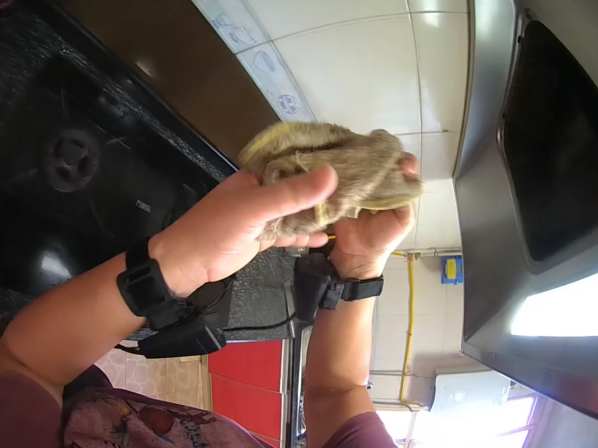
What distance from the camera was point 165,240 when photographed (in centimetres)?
15.9

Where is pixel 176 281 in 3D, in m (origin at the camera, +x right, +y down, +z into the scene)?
(-0.085, 0.039, 0.164)

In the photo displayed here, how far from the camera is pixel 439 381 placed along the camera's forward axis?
1.253 m

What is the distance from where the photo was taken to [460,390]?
1.097 metres

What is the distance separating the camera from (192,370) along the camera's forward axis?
147.1cm

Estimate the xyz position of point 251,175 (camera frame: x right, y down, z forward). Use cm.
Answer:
(-3.3, -3.4, 17.9)

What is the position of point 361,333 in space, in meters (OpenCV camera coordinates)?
(0.073, 0.127, 0.280)

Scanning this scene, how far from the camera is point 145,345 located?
0.163 metres

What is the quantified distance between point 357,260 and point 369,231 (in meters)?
0.034

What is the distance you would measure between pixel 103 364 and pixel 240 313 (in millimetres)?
857

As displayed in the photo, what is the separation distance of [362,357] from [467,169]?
0.576m

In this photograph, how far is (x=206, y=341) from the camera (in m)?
0.166

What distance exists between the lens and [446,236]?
1.404 metres

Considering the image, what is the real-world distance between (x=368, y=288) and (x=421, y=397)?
1739 millimetres

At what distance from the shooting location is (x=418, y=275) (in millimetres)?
1594

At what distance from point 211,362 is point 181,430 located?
1.640m

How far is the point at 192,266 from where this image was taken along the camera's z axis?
0.163m

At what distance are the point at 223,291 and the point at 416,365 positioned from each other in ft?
4.716
